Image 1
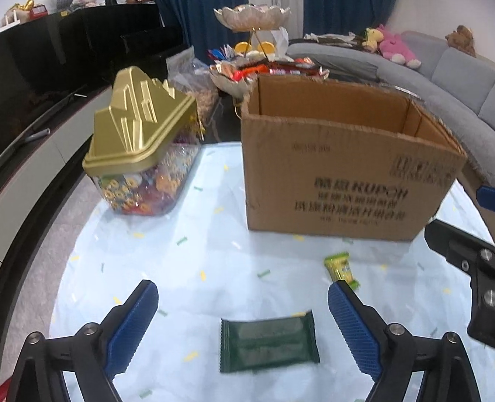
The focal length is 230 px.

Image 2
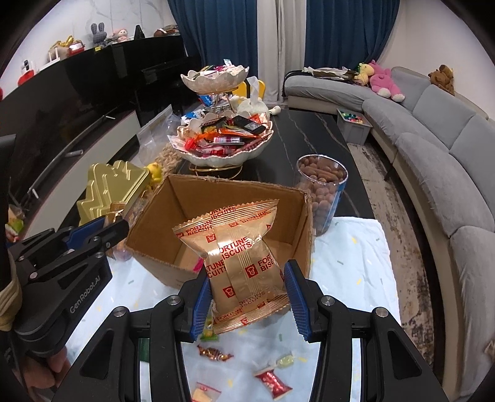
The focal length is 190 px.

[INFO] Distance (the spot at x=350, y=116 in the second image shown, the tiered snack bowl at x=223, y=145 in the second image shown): 1504 mm
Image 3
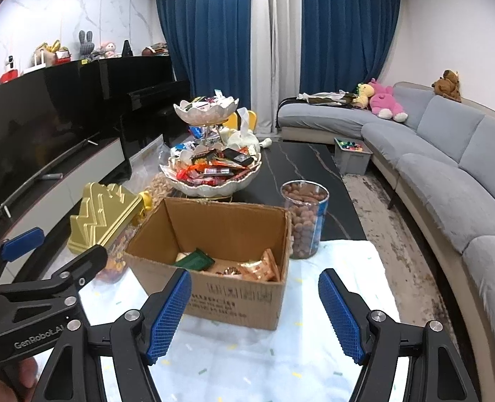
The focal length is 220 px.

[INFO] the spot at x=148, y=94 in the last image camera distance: 1603 mm
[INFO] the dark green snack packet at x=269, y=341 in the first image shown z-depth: 176 mm
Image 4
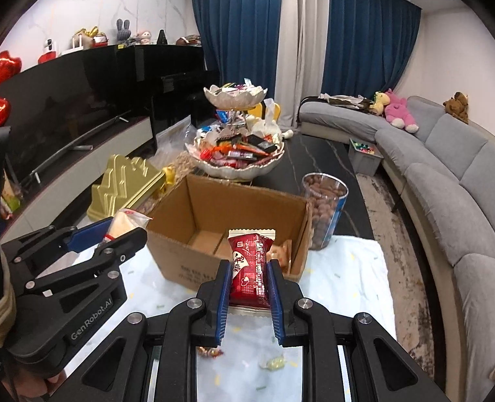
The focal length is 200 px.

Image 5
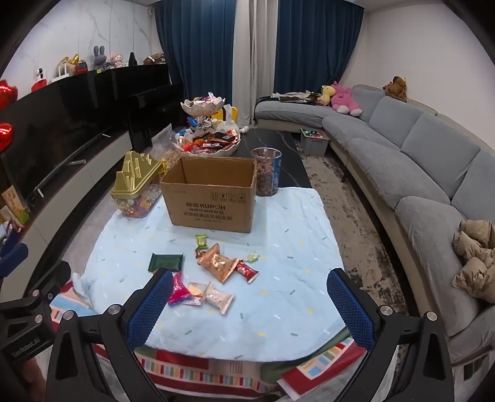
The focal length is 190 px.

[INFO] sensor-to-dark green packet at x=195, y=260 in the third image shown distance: 414 mm
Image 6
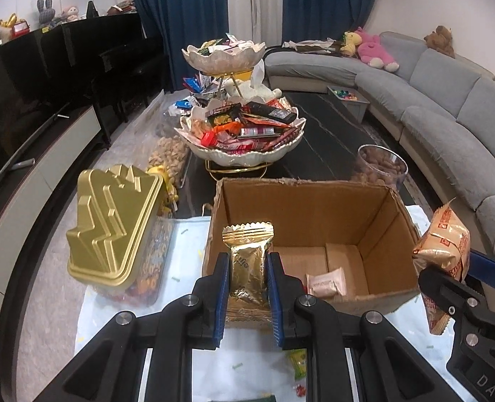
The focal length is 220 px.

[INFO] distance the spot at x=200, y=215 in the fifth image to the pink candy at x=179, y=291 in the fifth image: 204 mm
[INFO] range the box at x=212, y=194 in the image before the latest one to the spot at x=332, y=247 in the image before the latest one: 335 mm
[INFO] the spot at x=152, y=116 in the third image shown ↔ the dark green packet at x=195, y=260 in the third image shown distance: 1881 mm
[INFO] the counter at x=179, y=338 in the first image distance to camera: 186 mm
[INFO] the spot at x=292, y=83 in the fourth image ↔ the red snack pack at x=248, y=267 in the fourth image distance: 2552 mm
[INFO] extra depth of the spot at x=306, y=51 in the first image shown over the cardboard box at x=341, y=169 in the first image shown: 1310 mm
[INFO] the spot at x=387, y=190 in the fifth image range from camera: 794 mm
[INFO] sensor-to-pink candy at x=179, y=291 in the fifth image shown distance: 357 mm
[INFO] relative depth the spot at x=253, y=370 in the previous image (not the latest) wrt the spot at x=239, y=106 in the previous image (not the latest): -2093 mm
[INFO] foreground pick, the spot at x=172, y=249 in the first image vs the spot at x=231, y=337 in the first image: the spot at x=231, y=337 in the first image
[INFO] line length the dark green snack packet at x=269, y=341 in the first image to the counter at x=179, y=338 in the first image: 88 mm
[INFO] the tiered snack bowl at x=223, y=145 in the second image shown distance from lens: 438 mm
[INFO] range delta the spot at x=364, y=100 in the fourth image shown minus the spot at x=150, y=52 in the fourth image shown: 358 mm
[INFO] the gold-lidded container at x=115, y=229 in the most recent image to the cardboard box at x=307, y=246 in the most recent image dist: 297 mm
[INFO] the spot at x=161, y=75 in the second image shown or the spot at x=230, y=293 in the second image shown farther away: the spot at x=161, y=75 in the second image shown
